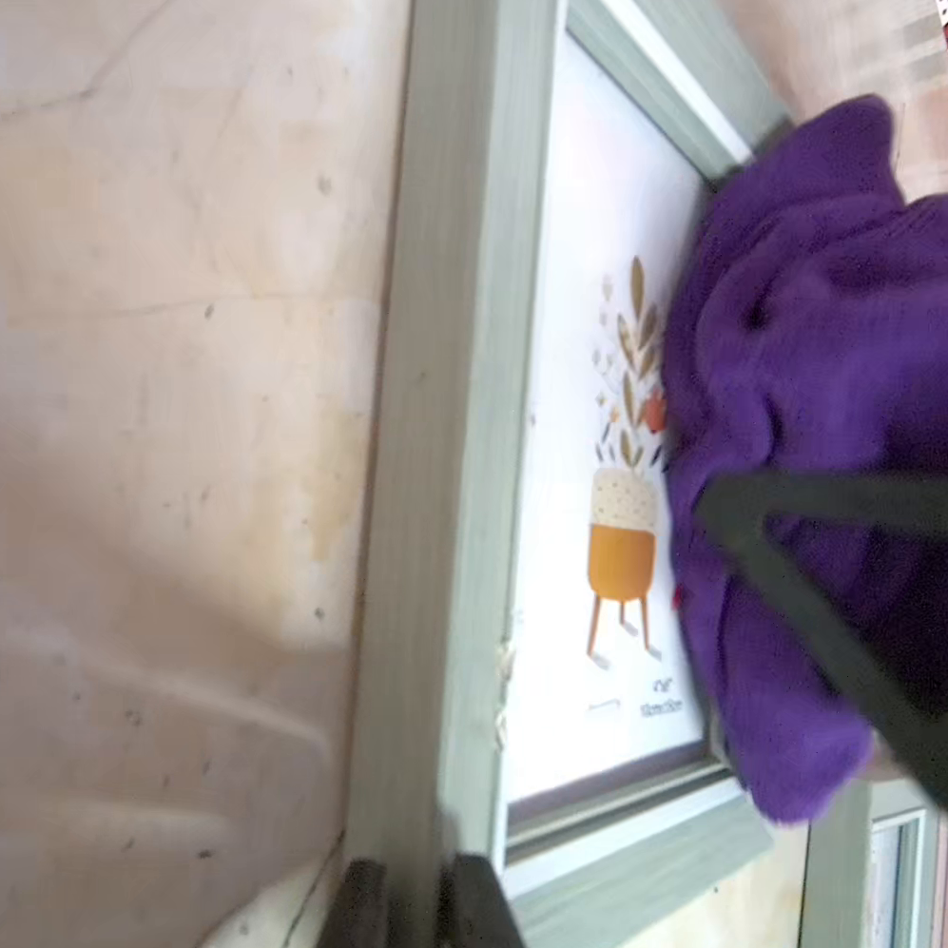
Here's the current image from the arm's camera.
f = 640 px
Q: What's the move from fingertips to the deep purple fleecy cloth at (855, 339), per gripper axis? Give it in cm. Digits only. Use signs: + is right and down and forward.
A: [9, -6, 7]
